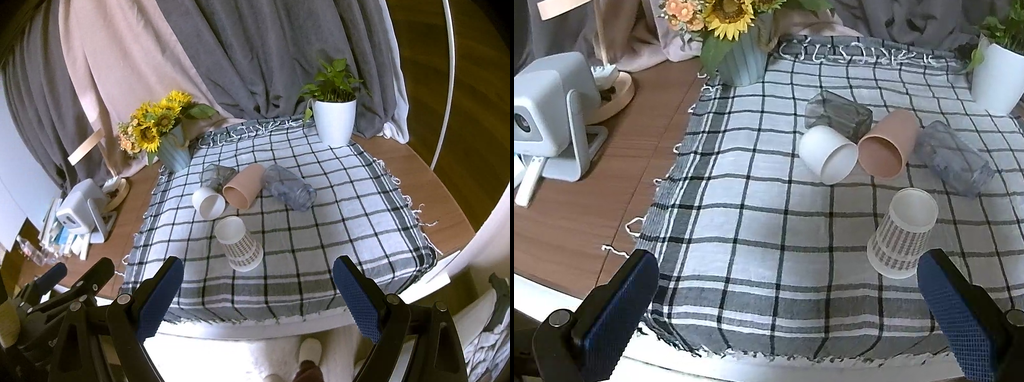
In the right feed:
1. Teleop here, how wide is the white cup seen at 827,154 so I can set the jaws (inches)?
3.4 in
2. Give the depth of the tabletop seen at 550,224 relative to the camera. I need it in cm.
39.4 cm
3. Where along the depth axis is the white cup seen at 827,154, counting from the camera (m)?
0.405 m
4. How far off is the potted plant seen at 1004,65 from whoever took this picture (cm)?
49.0 cm
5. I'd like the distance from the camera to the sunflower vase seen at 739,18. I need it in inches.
18.1 in
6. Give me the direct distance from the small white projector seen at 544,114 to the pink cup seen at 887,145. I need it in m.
0.500 m
